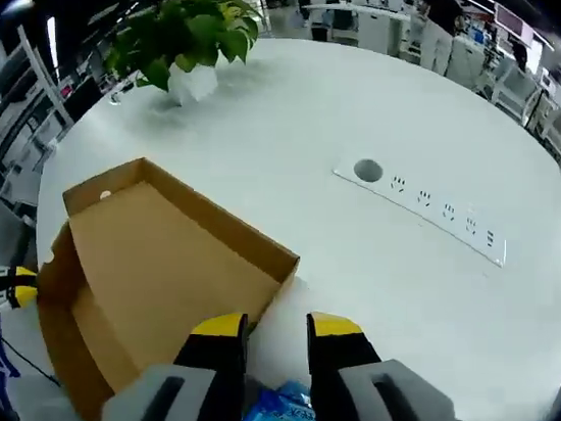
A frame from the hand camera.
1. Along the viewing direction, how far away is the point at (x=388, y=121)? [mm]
325 millimetres.
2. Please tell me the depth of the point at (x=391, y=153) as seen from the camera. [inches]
11.2 inches.
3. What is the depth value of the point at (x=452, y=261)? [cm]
19.0 centimetres.
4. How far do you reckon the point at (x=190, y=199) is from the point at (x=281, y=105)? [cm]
26.0 centimetres.
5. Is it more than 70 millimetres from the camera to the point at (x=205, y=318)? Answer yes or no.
Yes.
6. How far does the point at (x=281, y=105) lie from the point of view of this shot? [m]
0.381 metres.
